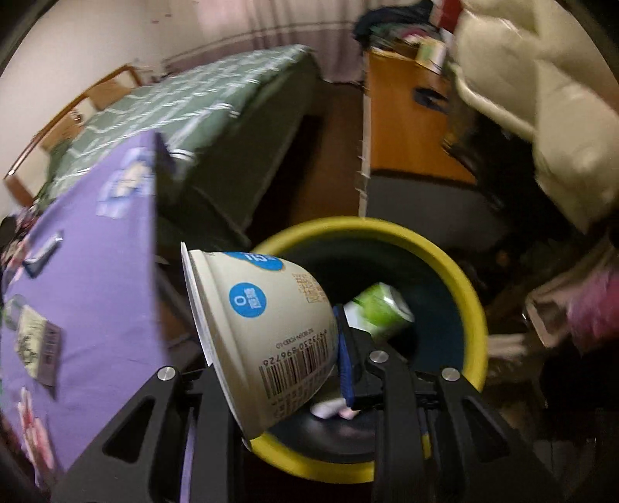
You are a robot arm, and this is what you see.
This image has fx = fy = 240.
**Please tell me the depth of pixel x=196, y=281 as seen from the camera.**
2.6 inches.

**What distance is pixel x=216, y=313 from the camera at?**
2.5 inches.

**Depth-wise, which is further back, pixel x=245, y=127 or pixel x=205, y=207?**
Pixel x=245, y=127.

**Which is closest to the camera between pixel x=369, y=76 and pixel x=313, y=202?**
Pixel x=369, y=76.

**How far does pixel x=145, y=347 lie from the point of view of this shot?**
5.0 inches.

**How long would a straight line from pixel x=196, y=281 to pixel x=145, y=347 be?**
4.4 inches.

